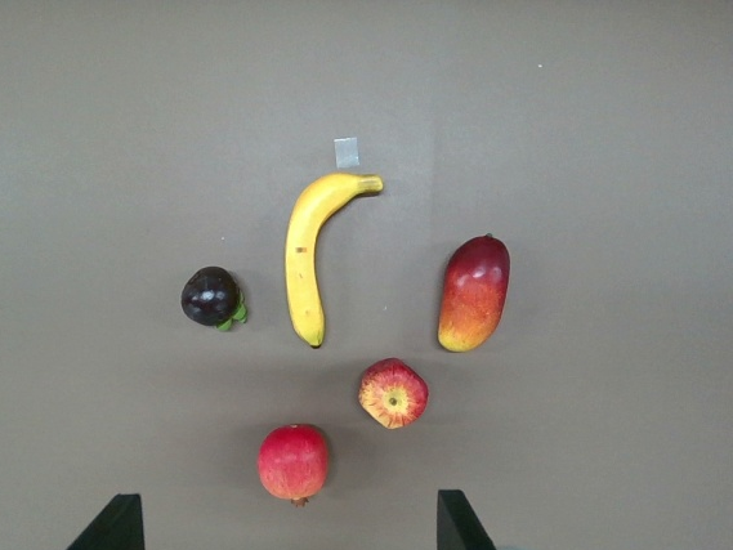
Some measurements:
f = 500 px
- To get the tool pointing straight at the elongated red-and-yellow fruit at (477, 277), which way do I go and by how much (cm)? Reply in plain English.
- To line the gripper up with the elongated red-and-yellow fruit at (477, 277), it should move 15.7 cm to the right and 7.0 cm up.
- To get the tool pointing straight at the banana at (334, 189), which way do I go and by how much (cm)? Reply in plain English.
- To line the gripper up with the banana at (334, 189), it should move 1.9 cm to the right and 15.8 cm up.
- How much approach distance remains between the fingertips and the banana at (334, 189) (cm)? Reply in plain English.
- For the fingertips to be even with the banana at (334, 189), the arm must advance 35.8 cm.
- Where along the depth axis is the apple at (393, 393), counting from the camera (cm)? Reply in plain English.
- The picture puts the apple at (393, 393) at a depth of 50.1 cm.
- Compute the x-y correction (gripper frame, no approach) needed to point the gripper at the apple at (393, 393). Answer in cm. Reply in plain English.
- To center the apple at (393, 393) on the tool axis, the gripper moves 7.9 cm to the right and 4.6 cm down.
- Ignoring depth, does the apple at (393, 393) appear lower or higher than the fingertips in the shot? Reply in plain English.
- The apple at (393, 393) is higher in the shot.
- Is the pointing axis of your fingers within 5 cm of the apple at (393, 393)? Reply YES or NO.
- NO
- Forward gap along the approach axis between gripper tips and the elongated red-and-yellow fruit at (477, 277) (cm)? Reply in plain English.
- Depth-wise, along the approach, the elongated red-and-yellow fruit at (477, 277) lies in front of the fingers by 32.6 cm.
